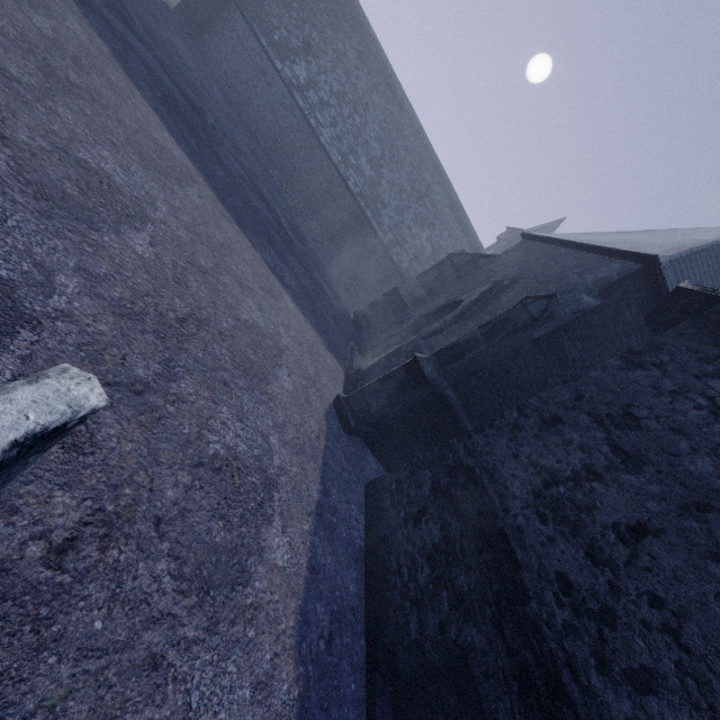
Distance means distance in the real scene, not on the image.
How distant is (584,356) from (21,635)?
10046mm

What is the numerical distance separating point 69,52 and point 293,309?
20.9ft

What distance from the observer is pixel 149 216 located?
5977 millimetres

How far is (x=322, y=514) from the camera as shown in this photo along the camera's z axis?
19.1ft

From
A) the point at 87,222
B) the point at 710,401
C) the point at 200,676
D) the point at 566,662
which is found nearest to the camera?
the point at 200,676

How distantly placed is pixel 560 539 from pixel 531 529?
39 cm

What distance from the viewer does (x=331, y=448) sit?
7.40 metres

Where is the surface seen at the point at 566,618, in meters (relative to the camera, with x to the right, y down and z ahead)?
(2.25, 2.81, 3.92)

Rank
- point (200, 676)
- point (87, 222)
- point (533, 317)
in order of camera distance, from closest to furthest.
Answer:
point (200, 676)
point (87, 222)
point (533, 317)

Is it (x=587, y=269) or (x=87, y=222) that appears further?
(x=587, y=269)

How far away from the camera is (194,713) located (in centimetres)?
279

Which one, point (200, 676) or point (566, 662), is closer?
point (200, 676)

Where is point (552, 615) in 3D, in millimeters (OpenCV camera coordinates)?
(2148, 2849, 4008)

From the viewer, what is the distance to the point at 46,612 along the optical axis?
7.75 ft

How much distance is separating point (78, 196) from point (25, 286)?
2013 mm

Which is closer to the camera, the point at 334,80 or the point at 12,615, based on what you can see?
the point at 12,615

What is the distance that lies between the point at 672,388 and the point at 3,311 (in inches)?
322

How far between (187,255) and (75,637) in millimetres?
5559

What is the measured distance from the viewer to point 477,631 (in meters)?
4.33

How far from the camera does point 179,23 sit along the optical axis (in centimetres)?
1755

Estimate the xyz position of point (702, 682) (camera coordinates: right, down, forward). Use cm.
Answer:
(288, 271, 303)

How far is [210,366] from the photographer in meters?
5.30

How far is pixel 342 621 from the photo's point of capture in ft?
16.0
